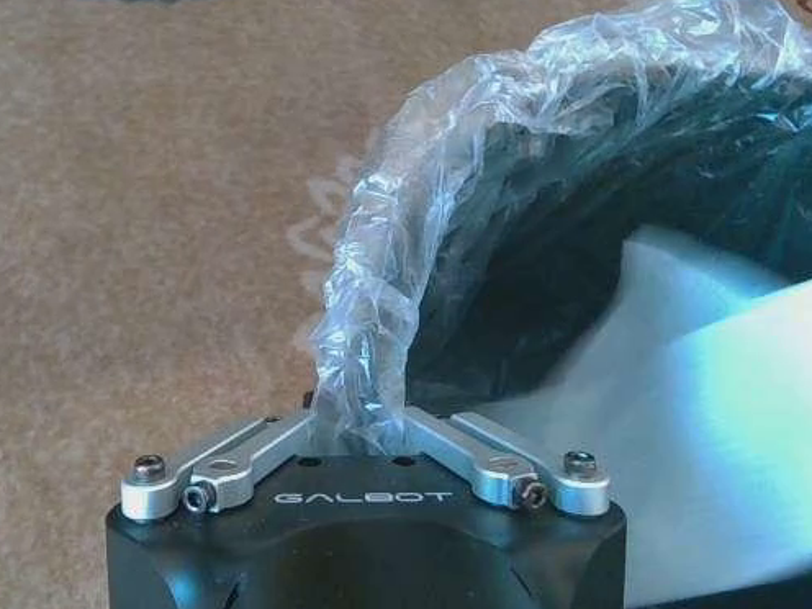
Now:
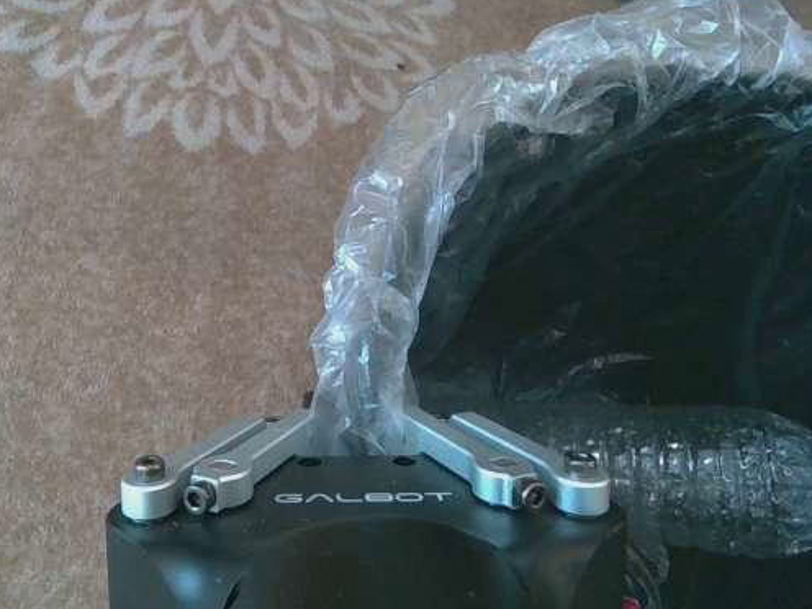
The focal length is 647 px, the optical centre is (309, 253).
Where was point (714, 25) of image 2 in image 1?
moved
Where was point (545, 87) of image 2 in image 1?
moved
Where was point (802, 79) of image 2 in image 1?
moved
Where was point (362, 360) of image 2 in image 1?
moved
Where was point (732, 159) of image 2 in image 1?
moved
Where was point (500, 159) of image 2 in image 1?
moved
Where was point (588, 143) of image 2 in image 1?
moved
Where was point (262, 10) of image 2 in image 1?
out of view
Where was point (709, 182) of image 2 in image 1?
moved
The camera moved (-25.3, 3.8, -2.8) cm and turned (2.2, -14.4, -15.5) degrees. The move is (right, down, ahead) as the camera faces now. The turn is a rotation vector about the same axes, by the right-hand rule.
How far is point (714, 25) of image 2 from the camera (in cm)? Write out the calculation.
In image 1: it moved, so can't triangulate
Depth: about 18.8 cm
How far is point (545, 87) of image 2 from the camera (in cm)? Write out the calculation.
In image 1: it moved, so can't triangulate
Depth: about 17.5 cm
